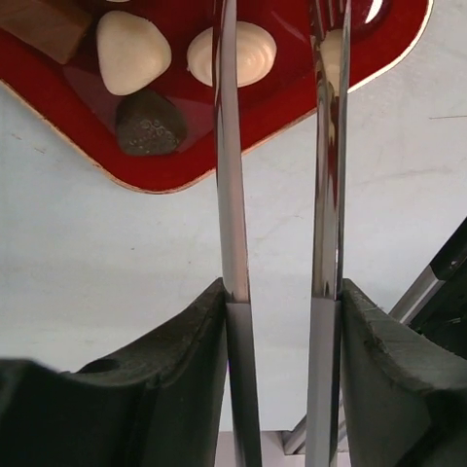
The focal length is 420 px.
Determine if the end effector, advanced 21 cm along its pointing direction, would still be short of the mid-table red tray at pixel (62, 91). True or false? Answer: false
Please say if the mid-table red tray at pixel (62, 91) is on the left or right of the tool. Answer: left
